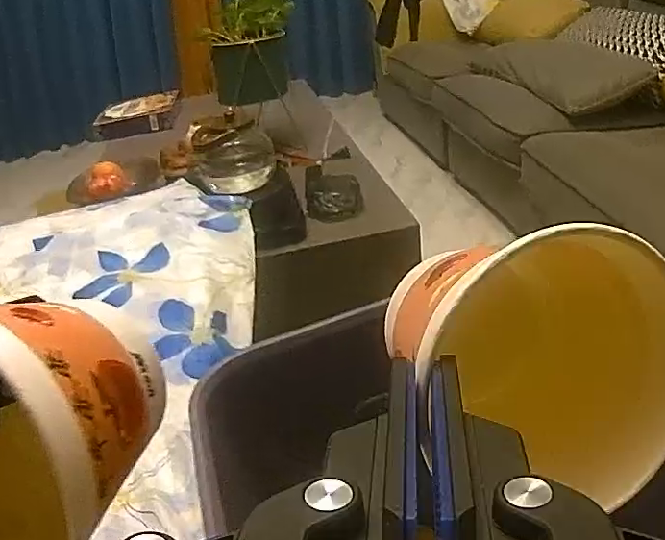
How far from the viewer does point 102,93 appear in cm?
304.5

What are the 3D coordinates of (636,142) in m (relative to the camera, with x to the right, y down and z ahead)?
(0.751, -0.315, 1.316)

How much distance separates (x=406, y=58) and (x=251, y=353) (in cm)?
220.4

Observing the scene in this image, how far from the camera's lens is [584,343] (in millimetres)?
153

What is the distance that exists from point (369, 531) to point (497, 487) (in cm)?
2.0

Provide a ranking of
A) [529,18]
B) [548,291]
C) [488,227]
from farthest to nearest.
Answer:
[529,18]
[488,227]
[548,291]

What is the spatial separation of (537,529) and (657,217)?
1141 mm

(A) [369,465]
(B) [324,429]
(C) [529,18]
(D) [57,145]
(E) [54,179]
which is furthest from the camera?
(D) [57,145]

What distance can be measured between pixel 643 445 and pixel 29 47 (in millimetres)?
3459

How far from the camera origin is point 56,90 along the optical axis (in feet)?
9.736

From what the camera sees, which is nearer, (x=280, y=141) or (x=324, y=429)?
(x=324, y=429)

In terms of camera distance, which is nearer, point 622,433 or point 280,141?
point 622,433

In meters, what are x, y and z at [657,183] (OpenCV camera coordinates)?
(0.684, -0.180, 1.113)

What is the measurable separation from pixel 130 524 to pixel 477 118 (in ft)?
5.251

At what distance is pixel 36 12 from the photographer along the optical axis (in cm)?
274.3

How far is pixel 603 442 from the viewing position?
14.4 centimetres

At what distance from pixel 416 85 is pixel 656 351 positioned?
85.88 inches

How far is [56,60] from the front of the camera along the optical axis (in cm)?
289.4

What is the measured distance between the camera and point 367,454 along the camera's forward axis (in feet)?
0.317

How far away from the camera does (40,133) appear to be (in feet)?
10.010

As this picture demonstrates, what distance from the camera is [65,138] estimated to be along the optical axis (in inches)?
122.18

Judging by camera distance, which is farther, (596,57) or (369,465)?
(596,57)

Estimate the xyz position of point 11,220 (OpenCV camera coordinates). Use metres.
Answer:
(-1.403, -0.189, 2.300)
